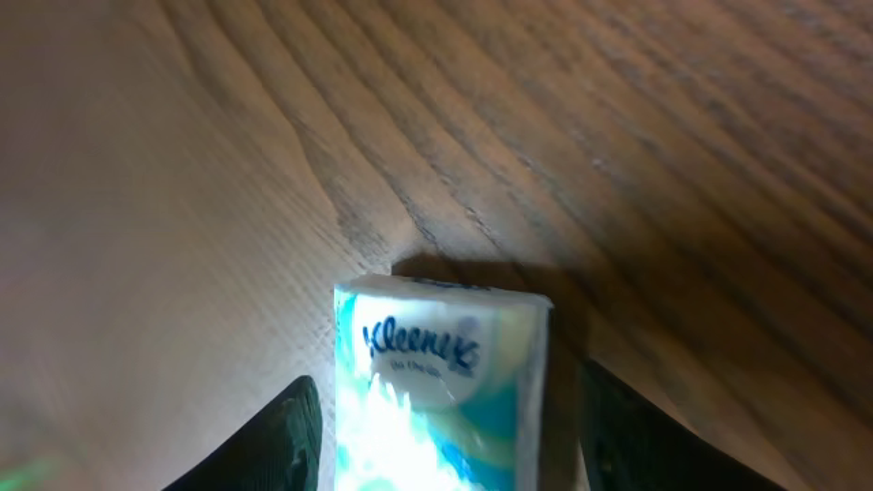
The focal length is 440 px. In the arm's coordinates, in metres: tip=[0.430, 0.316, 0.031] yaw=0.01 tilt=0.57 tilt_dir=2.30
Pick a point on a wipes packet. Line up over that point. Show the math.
Wipes packet: at (441, 341)
Going straight down, the gripper lands at: (439, 399)
Error right in the image ≈ 0.000 m
Error up in the image ≈ 0.013 m
Image right, in the arm's axes = (cos(yaw), sin(yaw)) = (cos(0.01), sin(0.01)) = (1.000, 0.010)
Image up, in the arm's axes = (-sin(yaw), cos(yaw)) = (-0.010, 1.000)
Move = error right × image right + error up × image up = 0.000 × (1.000, 0.010) + 0.013 × (-0.010, 1.000) = (0.000, 0.013) m
New position = tip + move = (0.430, 0.316) + (0.000, 0.013) = (0.430, 0.329) m
Length of the move = √(0.000² + 0.013²) = 0.013 m
Lined up already (within 0.02 m)? 0.013 < 0.02, so yes
